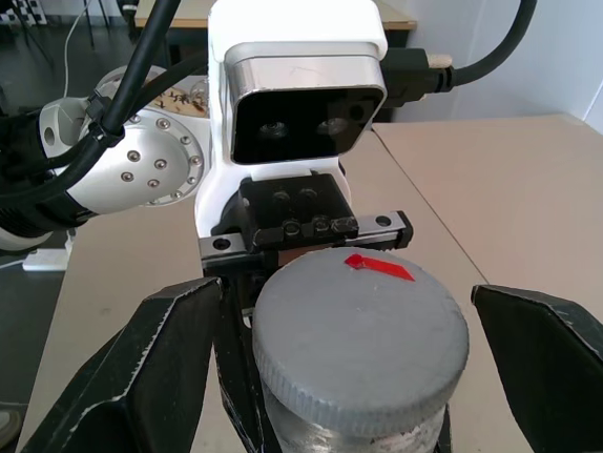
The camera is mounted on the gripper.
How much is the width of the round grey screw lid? 44 mm
